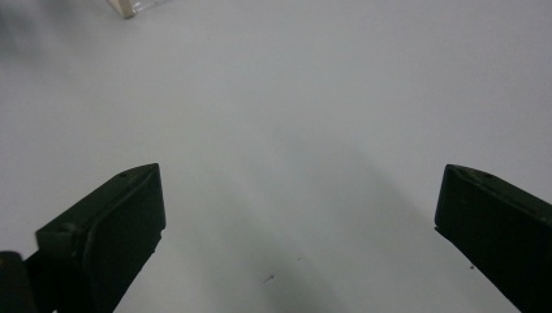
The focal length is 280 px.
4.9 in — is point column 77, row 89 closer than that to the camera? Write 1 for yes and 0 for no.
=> 0
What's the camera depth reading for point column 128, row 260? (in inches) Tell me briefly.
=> The depth is 2.6 in.
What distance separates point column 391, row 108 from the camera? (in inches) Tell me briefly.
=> Maybe 8.2 in.
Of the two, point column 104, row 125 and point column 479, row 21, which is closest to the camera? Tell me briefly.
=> Point column 104, row 125, by the look of it.
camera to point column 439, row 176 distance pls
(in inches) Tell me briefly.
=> Its depth is about 7.1 in.
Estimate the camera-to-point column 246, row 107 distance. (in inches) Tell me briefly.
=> Its depth is about 8.3 in.
